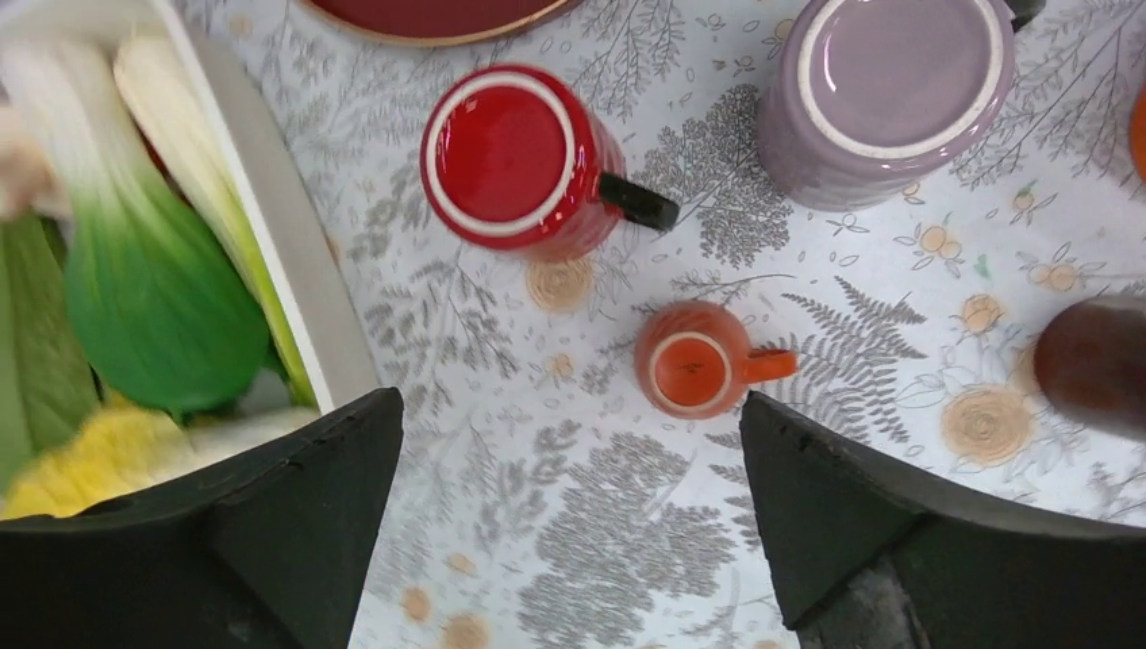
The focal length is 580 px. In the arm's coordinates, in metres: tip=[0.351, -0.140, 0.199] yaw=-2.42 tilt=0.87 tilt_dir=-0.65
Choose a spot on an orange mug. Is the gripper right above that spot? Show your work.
Orange mug: at (702, 364)
Where the gripper would land: (637, 359)
Error right in the image ≈ 0.032 m
Error up in the image ≈ 0.000 m
Image right, in the arm's axes = (cos(yaw), sin(yaw)) = (cos(-2.42), sin(-2.42)) = (-0.751, -0.661)
Image up, in the arm's axes = (-sin(yaw), cos(yaw)) = (0.661, -0.751)
Move = error right * image right + error up * image up = 0.032 * (-0.751, -0.661) + 0.000 * (0.661, -0.751) = (-0.024, -0.021) m
Target = tip + move = (0.351, -0.140) + (-0.024, -0.021) = (0.327, -0.161) m
Distance to move = sqrt((-0.024)^2 + (-0.021)^2) = 0.032 m
Lined up (within 0.02 m)? 0.032 >= 0.02, so no
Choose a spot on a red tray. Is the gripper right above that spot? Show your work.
Red tray: at (452, 27)
Where the gripper would land: (637, 359)
Error right in the image ≈ -0.113 m
Error up in the image ≈ 0.191 m
Image right, in the arm's axes = (cos(yaw), sin(yaw)) = (cos(-2.42), sin(-2.42)) = (-0.751, -0.661)
Image up, in the arm's axes = (-sin(yaw), cos(yaw)) = (0.661, -0.751)
Move = error right * image right + error up * image up = -0.113 * (-0.751, -0.661) + 0.191 * (0.661, -0.751) = (0.211, -0.069) m
Target = tip + move = (0.351, -0.140) + (0.211, -0.069) = (0.562, -0.209) m
Distance to move = sqrt(0.211^2 + (-0.069)^2) = 0.222 m
Lined up (within 0.02 m)? 0.222 >= 0.02, so no
